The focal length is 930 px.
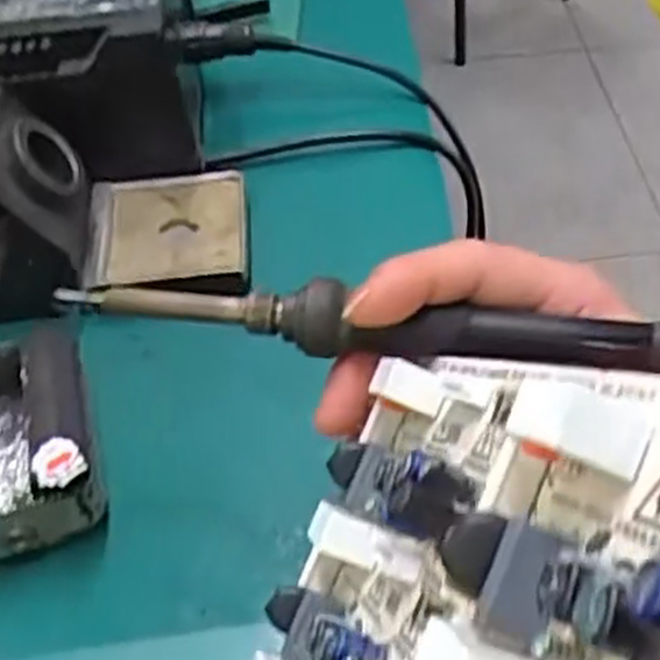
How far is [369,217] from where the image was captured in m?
0.500

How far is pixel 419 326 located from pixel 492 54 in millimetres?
1708

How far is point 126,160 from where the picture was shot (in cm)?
44.4

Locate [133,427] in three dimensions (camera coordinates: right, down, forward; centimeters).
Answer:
(-7.4, 3.7, 36.5)

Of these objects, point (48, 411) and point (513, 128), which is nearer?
point (48, 411)

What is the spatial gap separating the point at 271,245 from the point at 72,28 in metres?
0.151

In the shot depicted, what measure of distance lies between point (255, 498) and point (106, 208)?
17.2cm

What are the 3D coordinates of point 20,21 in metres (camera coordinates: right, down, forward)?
(-0.129, -0.130, 0.408)

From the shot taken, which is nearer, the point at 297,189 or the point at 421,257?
the point at 421,257

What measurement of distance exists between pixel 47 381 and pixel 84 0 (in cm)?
17.1

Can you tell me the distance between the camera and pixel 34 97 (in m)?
0.419

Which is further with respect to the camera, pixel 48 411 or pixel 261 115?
pixel 261 115

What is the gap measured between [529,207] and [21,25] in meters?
1.175

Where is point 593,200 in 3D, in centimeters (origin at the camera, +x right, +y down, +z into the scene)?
(44.5, -21.9, 153.6)

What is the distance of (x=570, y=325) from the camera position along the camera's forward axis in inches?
10.23

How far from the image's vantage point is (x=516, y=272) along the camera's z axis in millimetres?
264

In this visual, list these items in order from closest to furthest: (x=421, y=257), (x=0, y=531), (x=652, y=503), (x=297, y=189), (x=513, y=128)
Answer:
1. (x=652, y=503)
2. (x=421, y=257)
3. (x=0, y=531)
4. (x=297, y=189)
5. (x=513, y=128)

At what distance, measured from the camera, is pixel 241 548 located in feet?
1.087

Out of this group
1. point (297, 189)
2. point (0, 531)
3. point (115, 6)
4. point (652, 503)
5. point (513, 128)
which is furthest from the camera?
point (513, 128)

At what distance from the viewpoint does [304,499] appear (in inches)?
13.24

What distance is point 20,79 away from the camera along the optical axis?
0.414m

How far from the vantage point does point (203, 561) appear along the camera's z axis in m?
0.330

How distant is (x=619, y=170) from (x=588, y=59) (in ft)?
1.263
